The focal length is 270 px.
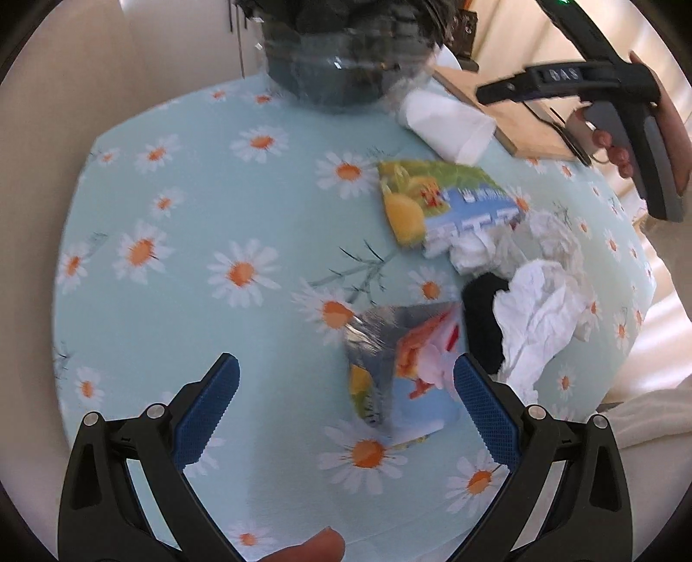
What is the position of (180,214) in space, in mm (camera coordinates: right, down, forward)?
(-145, -59, 197)

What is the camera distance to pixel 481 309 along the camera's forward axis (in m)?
0.157

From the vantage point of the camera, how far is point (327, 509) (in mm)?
129

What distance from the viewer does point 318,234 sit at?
0.203m

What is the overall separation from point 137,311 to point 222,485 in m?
0.145

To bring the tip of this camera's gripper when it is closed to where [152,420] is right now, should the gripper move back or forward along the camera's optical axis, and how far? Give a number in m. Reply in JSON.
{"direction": "back", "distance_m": 0.075}

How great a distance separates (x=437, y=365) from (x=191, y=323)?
0.168 meters

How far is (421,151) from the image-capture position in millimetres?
259

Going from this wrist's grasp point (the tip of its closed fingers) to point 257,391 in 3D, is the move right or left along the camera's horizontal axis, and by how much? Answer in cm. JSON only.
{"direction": "left", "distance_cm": 5.7}

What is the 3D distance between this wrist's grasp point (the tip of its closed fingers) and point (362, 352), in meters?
0.029

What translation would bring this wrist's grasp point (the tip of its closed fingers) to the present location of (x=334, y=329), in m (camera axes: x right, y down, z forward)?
(-0.007, -0.002, 0.047)

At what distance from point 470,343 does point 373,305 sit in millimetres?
77

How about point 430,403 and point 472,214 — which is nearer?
point 430,403

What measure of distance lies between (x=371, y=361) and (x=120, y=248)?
9.29 inches

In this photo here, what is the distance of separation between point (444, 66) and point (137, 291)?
2.087ft

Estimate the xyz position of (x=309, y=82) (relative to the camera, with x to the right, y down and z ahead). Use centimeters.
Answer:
(-3.7, -20.4, 21.7)

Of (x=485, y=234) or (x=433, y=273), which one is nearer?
(x=485, y=234)

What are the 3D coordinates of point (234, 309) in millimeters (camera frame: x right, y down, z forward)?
(-77, 20, 174)

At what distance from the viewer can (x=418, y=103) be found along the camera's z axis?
23.0cm

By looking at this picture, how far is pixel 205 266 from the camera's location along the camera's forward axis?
183 millimetres

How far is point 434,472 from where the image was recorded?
14.5 cm

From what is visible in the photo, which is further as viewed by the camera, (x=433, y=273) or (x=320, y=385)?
(x=433, y=273)

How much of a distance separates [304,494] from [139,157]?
372 millimetres

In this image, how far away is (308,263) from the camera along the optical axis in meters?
0.193

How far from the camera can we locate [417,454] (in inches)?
5.92
